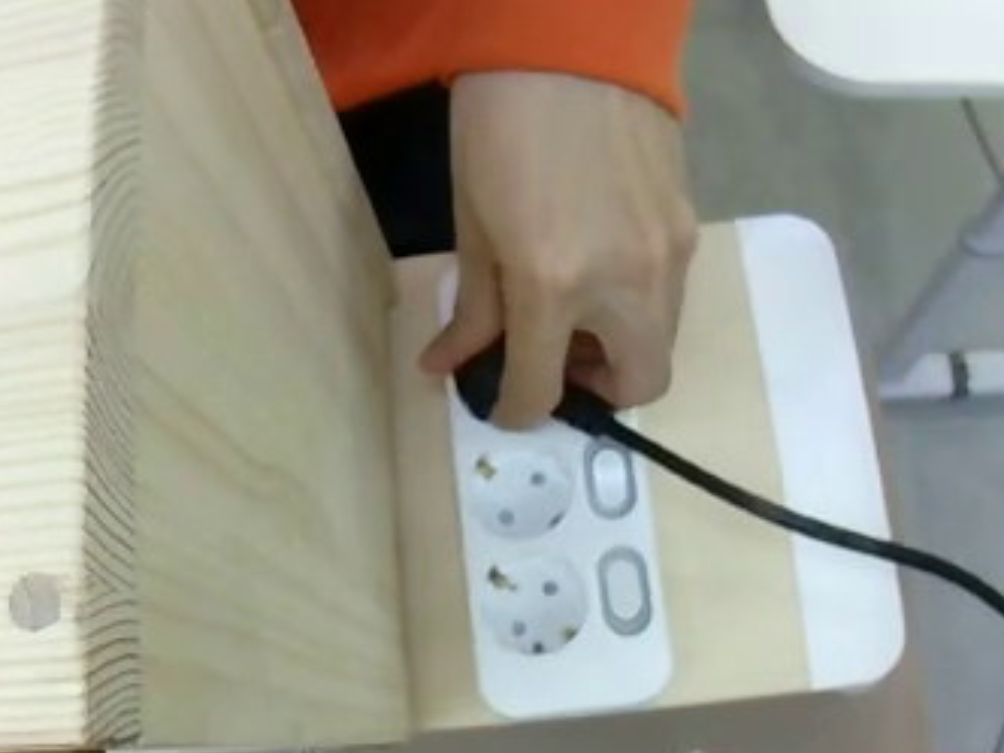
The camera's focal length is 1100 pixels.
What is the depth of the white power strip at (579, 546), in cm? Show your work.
Real size: about 7.0 cm
Edges: (463, 560), (656, 538)
Apparent size = sqrt((656 - 463)^2 + (560 - 538)^2) = 194 px
Depth = focal length * real size / apparent size = 1100 * 7.0 / 194 = 39.7 cm
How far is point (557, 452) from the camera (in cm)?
39.9
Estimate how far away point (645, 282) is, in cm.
33.5
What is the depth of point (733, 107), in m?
1.533
